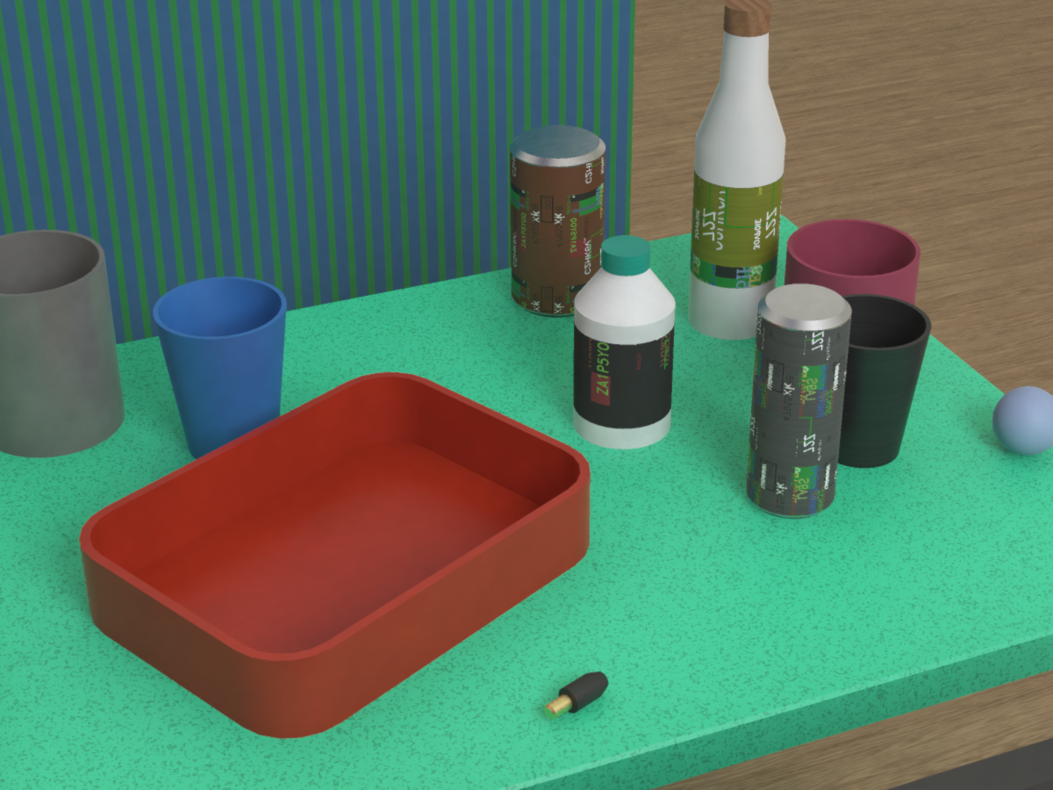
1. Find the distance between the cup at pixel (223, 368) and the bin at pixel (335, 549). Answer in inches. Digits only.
5
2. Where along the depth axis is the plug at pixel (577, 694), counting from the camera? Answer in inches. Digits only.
39
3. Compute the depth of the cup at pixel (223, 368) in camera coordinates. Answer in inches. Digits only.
45
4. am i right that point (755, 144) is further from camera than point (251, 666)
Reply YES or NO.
YES
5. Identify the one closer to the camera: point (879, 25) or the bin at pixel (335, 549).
bin at pixel (335, 549)
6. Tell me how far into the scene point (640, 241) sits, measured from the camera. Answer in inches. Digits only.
46
